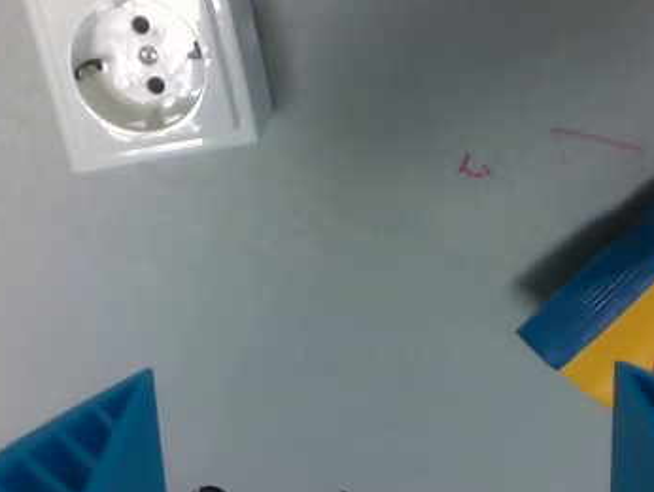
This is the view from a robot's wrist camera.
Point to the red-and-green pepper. This image doesn't seem to have a red-and-green pepper in it.
Check whether the camera can see a white wall socket. True or false? True.
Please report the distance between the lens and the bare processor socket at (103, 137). This photo doesn't show any bare processor socket.
Where in the image do you see the grey metal table, and how far from the camera (in centimetres)? (388, 263), 43 centimetres
